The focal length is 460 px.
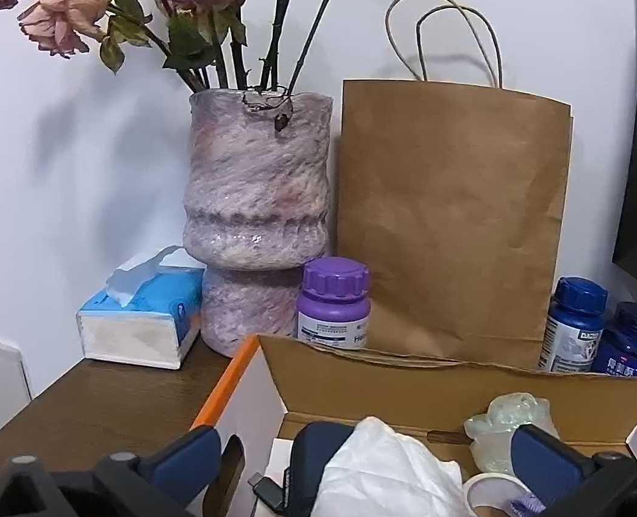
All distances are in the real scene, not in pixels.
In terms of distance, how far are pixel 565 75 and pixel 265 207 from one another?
31.3 centimetres

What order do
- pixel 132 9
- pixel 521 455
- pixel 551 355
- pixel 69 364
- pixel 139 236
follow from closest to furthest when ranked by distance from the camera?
pixel 521 455
pixel 132 9
pixel 551 355
pixel 139 236
pixel 69 364

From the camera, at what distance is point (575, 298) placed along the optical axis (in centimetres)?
37.6

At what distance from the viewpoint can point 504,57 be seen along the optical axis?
387 mm

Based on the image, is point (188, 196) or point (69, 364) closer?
point (188, 196)

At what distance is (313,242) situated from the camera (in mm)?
389

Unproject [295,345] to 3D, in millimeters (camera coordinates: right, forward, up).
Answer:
(-16, 312, -60)

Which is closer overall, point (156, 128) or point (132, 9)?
point (132, 9)

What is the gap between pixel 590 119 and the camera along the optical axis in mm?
379

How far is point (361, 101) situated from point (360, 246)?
5.19 inches

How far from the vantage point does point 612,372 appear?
0.36 meters

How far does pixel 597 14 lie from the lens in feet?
1.14

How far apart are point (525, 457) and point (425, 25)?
15.96 inches

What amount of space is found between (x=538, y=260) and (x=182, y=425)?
0.32 m

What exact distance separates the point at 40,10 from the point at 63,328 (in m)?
0.51

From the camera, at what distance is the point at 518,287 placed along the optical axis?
1.202 feet

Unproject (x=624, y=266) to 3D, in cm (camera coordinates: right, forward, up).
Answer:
(30.0, 37.8, 0.1)

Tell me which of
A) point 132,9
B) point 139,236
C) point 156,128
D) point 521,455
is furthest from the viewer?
point 139,236

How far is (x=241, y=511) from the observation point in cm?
20.8

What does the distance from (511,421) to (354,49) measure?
36.3 centimetres

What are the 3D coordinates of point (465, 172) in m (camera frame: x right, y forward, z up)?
(0.119, 0.359, 0.073)

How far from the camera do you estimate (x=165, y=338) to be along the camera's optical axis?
380 millimetres
